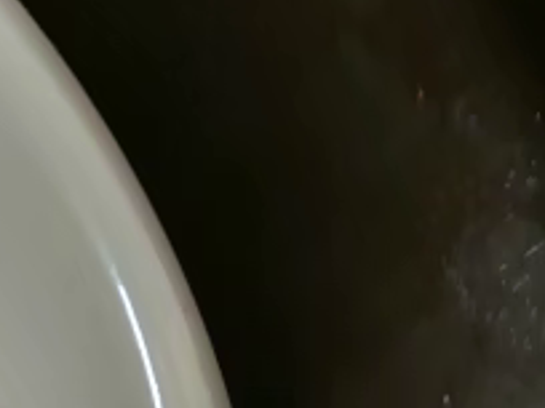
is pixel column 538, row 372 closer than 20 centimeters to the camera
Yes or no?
Yes.
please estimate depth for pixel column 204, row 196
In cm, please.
9.8 centimeters.
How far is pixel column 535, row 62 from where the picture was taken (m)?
0.090 meters.
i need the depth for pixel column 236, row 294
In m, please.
0.100 meters.
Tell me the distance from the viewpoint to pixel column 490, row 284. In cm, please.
9.5 centimeters.
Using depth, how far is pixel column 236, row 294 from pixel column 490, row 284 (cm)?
2.8 centimeters.
